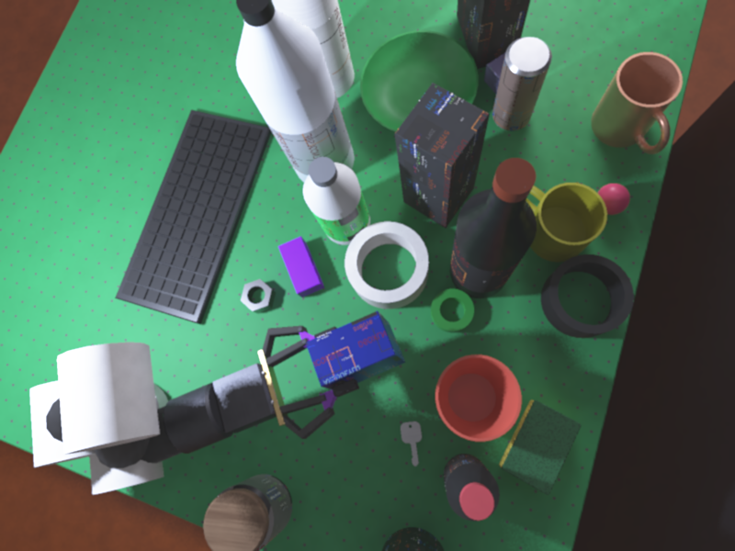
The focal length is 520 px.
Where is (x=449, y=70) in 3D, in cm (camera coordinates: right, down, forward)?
(11.9, -29.7, 74.6)

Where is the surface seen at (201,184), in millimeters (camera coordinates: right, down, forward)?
(-238, -131, 741)

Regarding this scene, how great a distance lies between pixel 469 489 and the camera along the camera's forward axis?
47.4cm

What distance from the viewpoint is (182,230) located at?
2.386 feet

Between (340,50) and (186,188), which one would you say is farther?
(186,188)

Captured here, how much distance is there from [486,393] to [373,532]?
0.217m

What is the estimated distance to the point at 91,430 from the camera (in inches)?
16.11

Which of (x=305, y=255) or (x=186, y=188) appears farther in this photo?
(x=186, y=188)

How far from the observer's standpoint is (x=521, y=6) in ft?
2.115

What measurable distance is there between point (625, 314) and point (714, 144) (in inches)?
29.71

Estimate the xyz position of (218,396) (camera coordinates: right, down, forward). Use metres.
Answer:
(-0.165, 0.134, 0.571)

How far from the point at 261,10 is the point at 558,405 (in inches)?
21.26

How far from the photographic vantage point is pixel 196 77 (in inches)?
31.66

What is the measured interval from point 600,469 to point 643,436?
0.216 meters

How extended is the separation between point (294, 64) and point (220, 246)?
0.308 m

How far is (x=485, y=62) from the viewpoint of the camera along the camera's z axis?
29.13 inches

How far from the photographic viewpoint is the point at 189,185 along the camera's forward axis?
746 mm

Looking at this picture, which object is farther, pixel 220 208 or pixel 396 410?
pixel 220 208

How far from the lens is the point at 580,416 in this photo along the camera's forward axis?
0.627 metres

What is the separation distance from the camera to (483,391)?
643mm

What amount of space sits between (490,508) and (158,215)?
57.4 centimetres
